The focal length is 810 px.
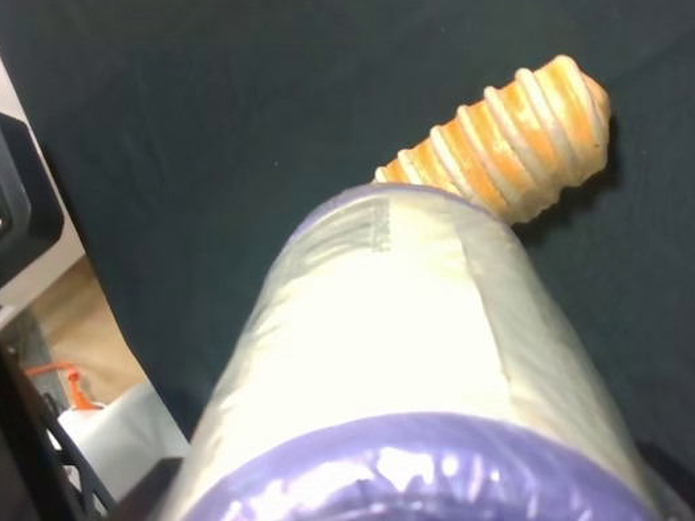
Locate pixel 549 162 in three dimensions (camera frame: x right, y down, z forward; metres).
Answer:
(0.084, -0.041, 0.334)

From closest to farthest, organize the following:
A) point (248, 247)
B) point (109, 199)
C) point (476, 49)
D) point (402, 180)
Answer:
point (402, 180) < point (476, 49) < point (248, 247) < point (109, 199)

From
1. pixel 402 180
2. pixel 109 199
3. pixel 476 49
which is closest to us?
pixel 402 180

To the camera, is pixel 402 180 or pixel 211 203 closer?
pixel 402 180

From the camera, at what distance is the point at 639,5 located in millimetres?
386

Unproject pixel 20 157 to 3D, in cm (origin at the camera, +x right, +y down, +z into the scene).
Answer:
(-18.7, -5.9, 47.8)

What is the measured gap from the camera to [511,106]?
33.9cm

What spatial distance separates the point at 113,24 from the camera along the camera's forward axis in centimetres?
52.6

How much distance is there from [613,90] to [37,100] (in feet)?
1.21

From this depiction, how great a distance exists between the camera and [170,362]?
1.546 feet

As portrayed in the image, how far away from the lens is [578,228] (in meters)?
0.38

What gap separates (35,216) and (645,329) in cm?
32.6

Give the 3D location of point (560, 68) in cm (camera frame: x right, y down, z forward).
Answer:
(8.9, -8.0, 33.7)

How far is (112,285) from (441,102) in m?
0.23

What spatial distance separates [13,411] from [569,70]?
1.149ft

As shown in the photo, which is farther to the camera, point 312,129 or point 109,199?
point 109,199

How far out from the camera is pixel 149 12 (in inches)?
20.26

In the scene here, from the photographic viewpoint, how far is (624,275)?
370mm

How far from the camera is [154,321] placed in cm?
48.0

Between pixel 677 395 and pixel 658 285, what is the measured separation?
50mm

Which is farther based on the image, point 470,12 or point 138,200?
point 138,200

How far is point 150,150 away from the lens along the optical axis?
49.9 cm

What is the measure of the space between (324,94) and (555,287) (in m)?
0.17
